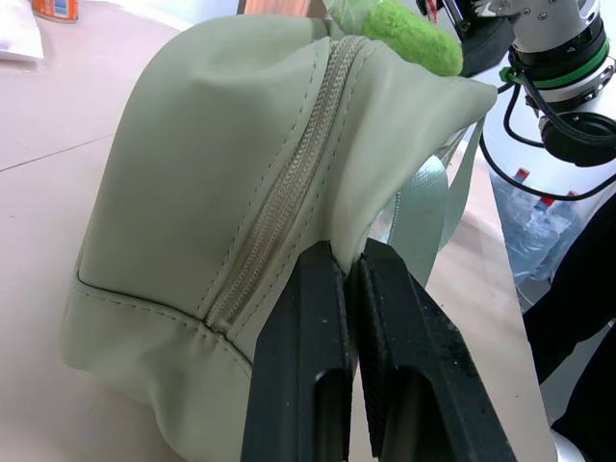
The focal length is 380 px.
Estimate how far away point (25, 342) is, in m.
0.159
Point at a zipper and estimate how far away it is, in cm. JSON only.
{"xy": [274, 221], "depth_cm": 10.1}
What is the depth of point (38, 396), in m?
0.143
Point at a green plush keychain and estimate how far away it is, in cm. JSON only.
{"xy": [386, 21], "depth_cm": 12.0}
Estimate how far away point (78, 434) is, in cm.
13.6
